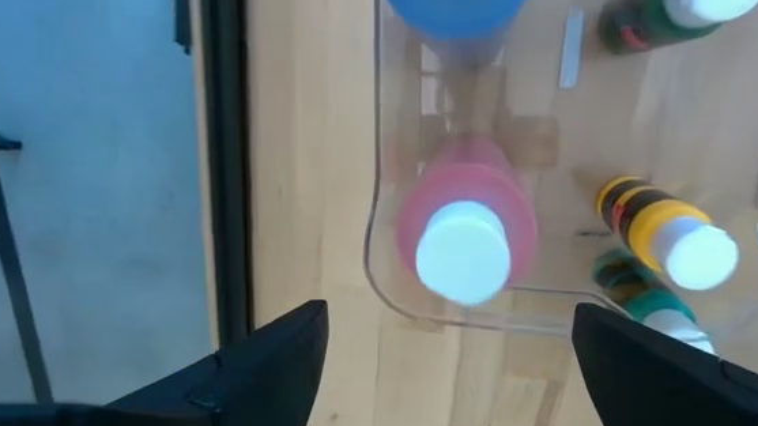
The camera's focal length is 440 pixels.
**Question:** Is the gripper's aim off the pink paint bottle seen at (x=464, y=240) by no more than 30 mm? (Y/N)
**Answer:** Y

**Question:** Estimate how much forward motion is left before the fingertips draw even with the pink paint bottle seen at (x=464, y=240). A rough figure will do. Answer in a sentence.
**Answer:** Ignoring sideways offset, the pink paint bottle seen at (x=464, y=240) is ahead of the fingertips along the gripper's axis by 20 mm.

